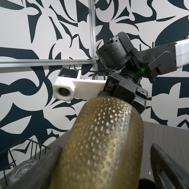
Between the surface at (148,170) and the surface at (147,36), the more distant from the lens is the surface at (147,36).
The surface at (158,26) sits twenty-five inches from the camera.
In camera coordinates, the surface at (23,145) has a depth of twenty-two inches.
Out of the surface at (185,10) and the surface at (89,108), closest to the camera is the surface at (89,108).
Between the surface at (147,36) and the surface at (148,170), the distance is twenty-nine inches.
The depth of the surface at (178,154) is eighteen inches.
